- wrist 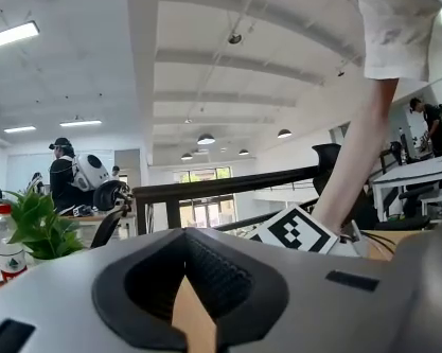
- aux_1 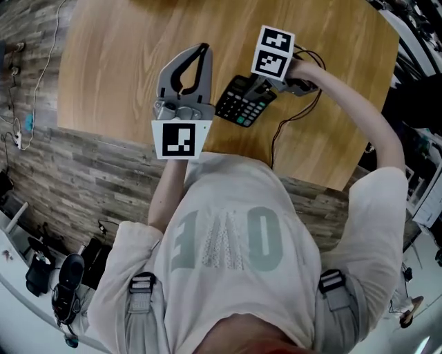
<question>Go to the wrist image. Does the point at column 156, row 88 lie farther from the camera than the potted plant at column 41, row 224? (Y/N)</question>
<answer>Y</answer>
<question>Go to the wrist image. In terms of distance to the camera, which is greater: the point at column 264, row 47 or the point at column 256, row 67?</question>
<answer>point at column 256, row 67</answer>
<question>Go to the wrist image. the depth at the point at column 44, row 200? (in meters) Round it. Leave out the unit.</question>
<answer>0.3</answer>
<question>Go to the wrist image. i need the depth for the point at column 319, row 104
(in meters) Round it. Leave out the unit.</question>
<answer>5.5</answer>
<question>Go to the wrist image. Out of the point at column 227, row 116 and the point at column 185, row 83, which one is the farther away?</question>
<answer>point at column 227, row 116</answer>
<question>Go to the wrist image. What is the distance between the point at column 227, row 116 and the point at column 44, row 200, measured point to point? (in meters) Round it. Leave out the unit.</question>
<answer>6.7</answer>
